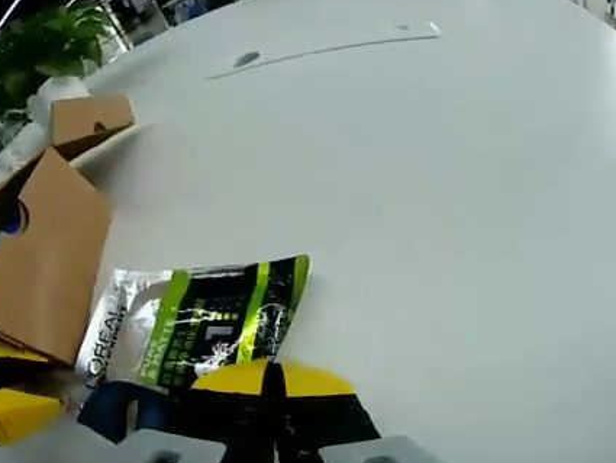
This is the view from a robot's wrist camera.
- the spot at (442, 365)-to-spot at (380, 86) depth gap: 0.126 metres
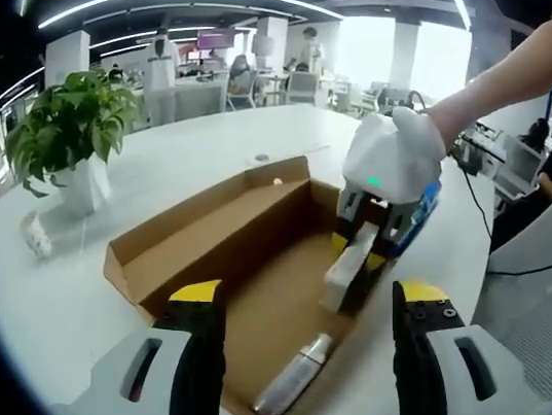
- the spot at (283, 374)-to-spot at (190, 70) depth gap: 3.980 metres
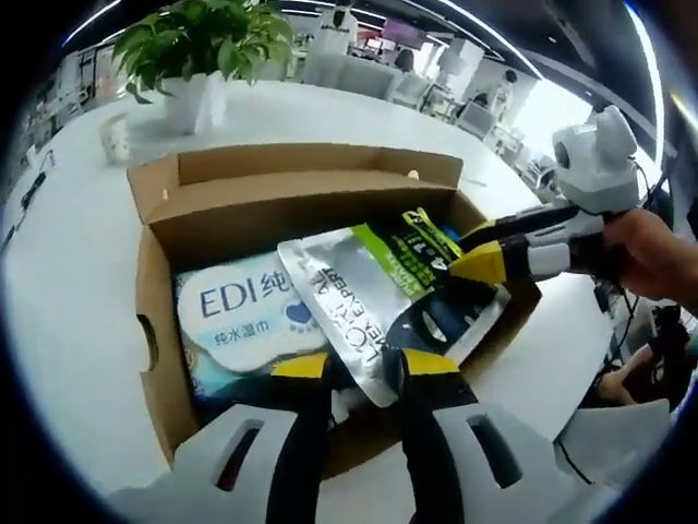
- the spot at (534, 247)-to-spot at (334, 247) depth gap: 0.048 metres
